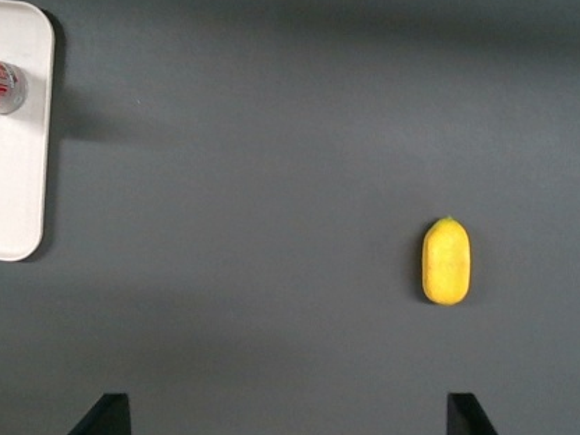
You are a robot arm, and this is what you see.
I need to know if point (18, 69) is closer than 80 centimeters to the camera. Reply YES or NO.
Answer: YES
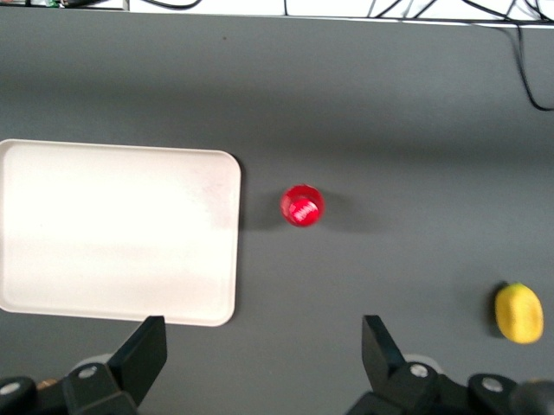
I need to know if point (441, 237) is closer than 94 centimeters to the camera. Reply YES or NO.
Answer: YES
